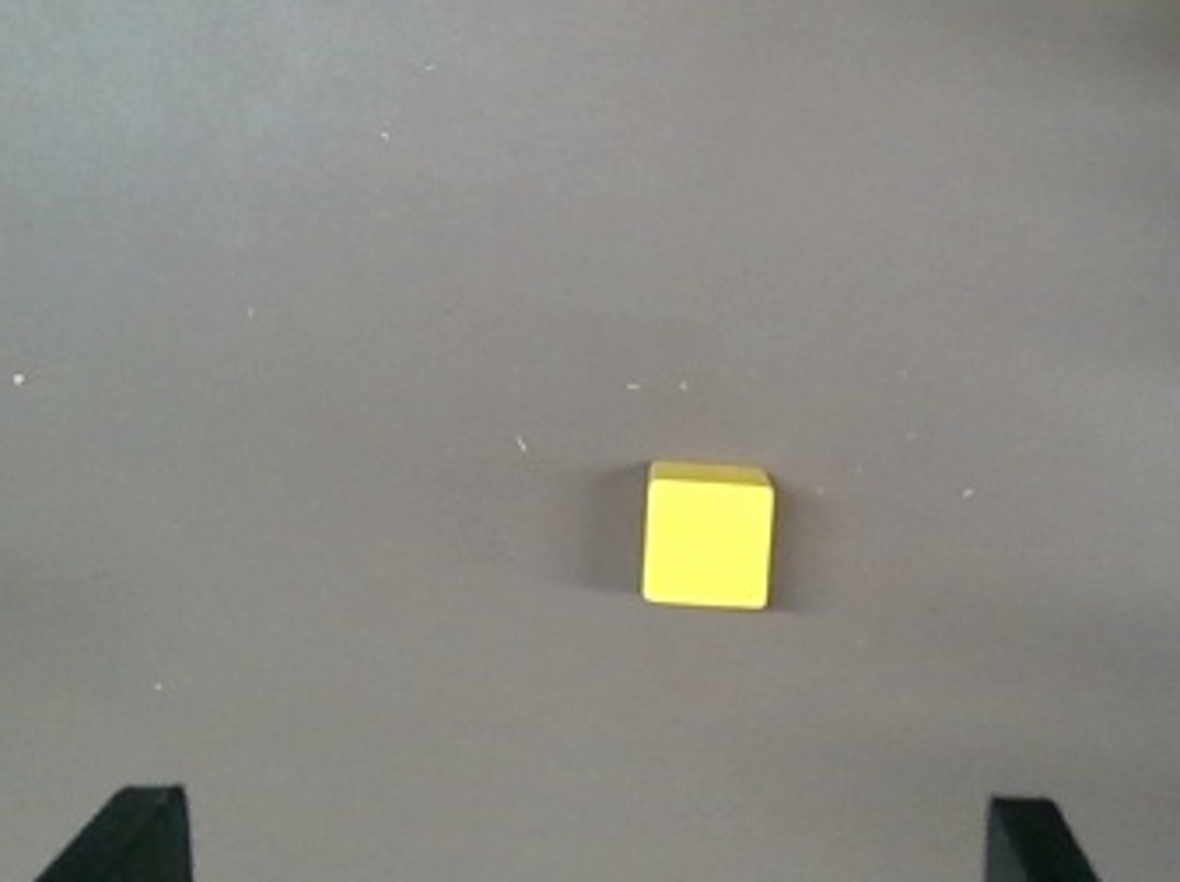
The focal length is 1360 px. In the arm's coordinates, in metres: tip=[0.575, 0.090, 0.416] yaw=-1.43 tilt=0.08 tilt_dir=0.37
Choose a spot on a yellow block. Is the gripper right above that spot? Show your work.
Yellow block: at (709, 516)
Spot straight below the gripper: (677, 440)
Gap right in the image ≈ 0.013 m
Gap up in the image ≈ -0.025 m
Image right, in the arm's axes = (cos(yaw), sin(yaw)) = (cos(-1.43), sin(-1.43)) = (0.140, -0.990)
Image up, in the arm's axes = (-sin(yaw), cos(yaw)) = (0.990, 0.140)
Move = gap right * image right + gap up * image up = 0.013 * (0.140, -0.990) + (-0.025) * (0.990, 0.140) = (-0.023, -0.016) m
New position = tip + move = (0.575, 0.090) + (-0.023, -0.016) = (0.552, 0.074) m
Length of the move = sqrt((-0.023)^2 + (-0.016)^2) = 0.028 m
Lined up (within 0.02 m)? 0.028 >= 0.02, so no
